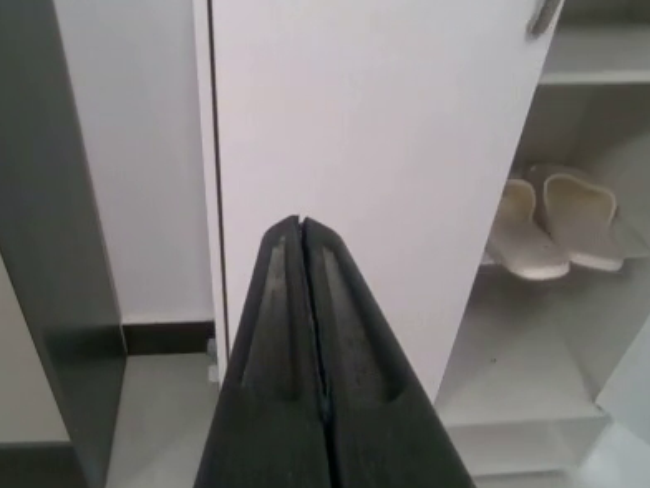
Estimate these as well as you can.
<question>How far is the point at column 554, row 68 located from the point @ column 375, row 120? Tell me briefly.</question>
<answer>They're about 20.1 cm apart.</answer>
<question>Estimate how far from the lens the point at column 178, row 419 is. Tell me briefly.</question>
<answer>84.4 cm from the camera.</answer>
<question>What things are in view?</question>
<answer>Cabinet, door, handle, shelves, slippers, floor, wall, gripper</answer>
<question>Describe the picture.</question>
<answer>A black two-fingered gripper points toward a white cabinet with its door open, showing shelves and a pair of pale slippers.</answer>
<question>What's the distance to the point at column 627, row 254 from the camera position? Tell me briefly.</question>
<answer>About 67.9 cm from the camera.</answer>
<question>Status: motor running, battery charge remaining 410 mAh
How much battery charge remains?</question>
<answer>410 mAh</answer>
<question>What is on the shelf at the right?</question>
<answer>It is a pair of pale slippers.</answer>
